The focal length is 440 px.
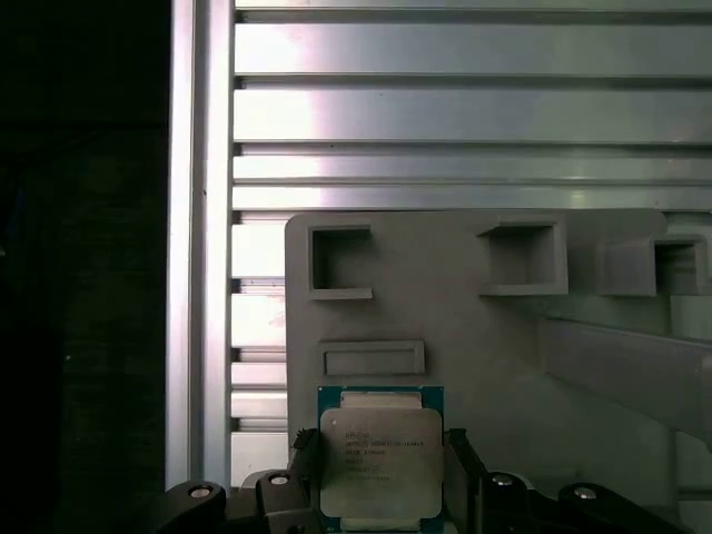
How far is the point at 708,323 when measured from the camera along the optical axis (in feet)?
0.83

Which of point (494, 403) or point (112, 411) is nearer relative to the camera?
point (494, 403)

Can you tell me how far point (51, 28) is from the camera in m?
1.10

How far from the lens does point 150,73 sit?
1091 millimetres

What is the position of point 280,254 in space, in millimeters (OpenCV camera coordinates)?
(-43, -11, 256)

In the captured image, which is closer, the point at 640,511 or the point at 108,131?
the point at 640,511

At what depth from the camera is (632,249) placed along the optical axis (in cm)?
21.8

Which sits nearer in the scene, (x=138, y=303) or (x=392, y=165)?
(x=392, y=165)

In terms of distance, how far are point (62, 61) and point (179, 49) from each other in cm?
112.8

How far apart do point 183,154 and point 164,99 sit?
0.98 metres

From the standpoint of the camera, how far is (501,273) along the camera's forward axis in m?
0.25

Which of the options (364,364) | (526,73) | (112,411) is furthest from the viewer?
(112,411)

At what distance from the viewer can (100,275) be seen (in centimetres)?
109.2

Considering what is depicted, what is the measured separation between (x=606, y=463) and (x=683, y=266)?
11.6cm

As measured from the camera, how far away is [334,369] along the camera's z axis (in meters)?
0.23

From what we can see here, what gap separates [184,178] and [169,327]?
0.09m

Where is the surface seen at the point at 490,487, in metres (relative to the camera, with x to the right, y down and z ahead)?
(0.033, 0.053, 0.107)

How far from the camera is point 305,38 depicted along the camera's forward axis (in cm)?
25.8

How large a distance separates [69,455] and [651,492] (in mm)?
1258

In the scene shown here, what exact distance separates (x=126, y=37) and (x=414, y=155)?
1.16 meters

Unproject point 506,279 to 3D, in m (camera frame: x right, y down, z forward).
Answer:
(0.085, 0.004, 0.247)

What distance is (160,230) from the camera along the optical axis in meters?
1.09

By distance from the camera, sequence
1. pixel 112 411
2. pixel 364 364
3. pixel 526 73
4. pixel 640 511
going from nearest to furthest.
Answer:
pixel 640 511 < pixel 364 364 < pixel 526 73 < pixel 112 411
